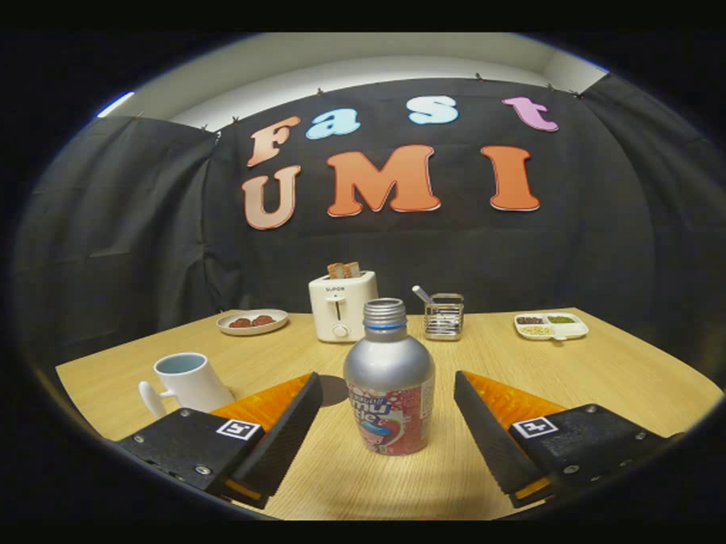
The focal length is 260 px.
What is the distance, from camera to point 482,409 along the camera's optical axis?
0.09 metres

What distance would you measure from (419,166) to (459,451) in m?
0.89

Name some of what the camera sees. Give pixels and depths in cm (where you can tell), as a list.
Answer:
- aluminium juice bottle [388,380]: 16.9 cm
- wooden table [606,372]
- white mug [187,380]: 20.4 cm

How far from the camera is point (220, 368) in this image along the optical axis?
0.40 meters

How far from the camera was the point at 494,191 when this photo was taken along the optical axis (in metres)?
0.76

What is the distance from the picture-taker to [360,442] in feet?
0.73

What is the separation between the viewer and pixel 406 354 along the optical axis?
0.577 feet

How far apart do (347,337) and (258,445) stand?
443 mm

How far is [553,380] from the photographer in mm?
272

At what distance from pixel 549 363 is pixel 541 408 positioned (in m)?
0.35

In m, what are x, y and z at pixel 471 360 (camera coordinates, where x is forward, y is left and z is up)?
(0.384, -0.179, -0.168)

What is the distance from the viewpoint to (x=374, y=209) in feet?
2.88

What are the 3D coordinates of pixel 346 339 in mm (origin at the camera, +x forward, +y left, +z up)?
(499, 34, -152)

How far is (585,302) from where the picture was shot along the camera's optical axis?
0.71 metres

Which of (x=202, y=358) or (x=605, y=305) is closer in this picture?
(x=202, y=358)

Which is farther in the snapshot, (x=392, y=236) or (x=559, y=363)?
(x=392, y=236)

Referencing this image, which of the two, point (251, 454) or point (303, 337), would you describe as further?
point (303, 337)

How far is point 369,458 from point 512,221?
2.785 ft
